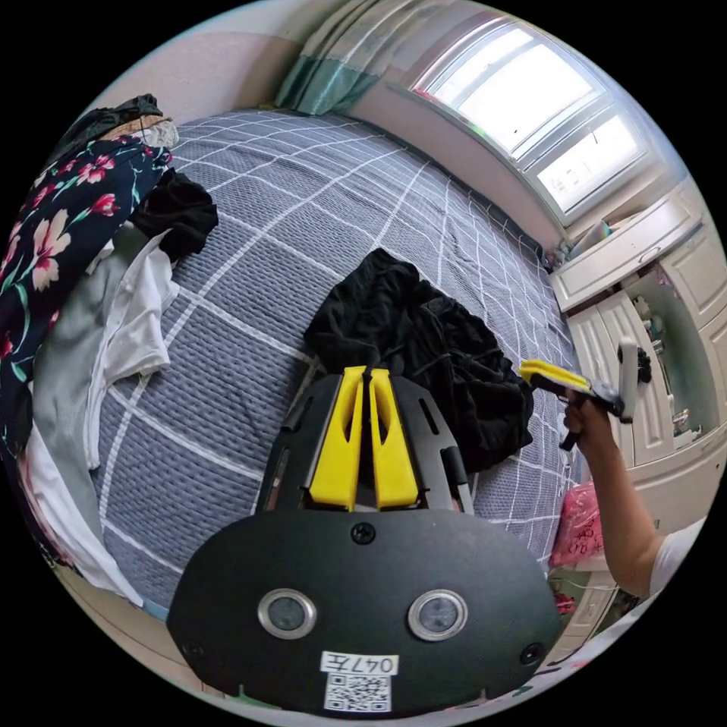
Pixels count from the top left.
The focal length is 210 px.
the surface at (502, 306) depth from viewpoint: 24 in
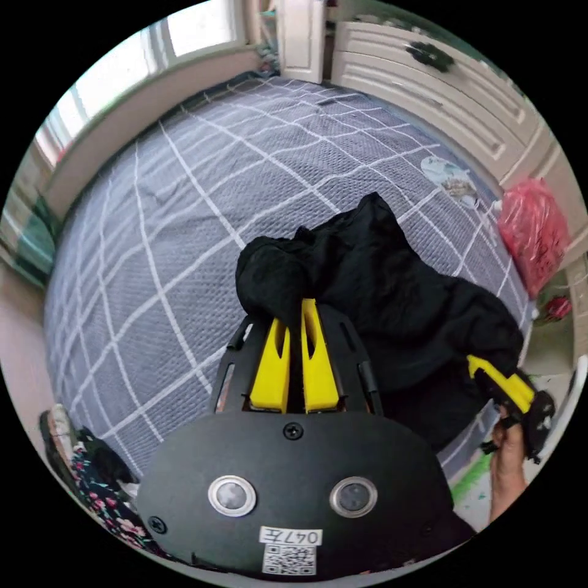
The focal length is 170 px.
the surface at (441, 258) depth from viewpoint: 10 in
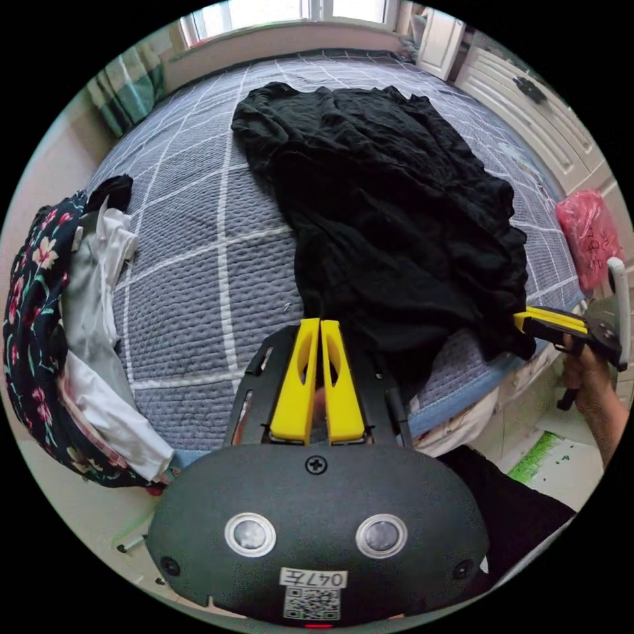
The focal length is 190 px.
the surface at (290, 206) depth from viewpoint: 8 in
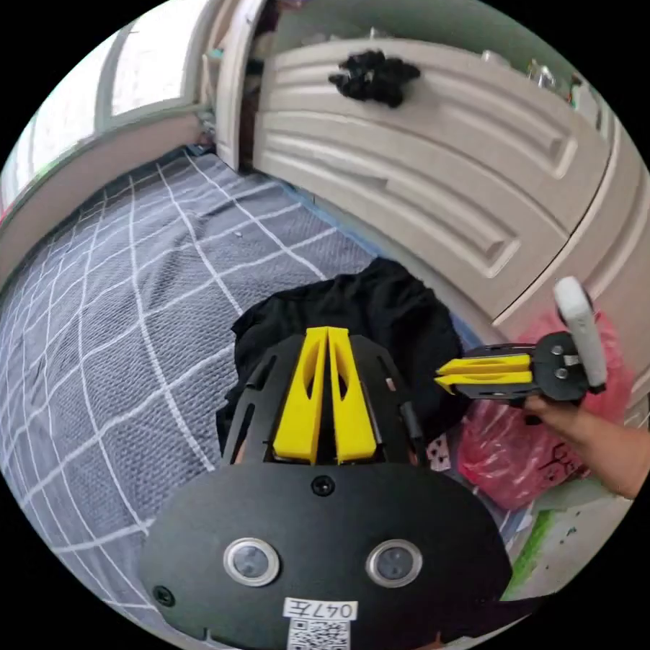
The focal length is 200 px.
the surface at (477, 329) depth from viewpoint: 14 in
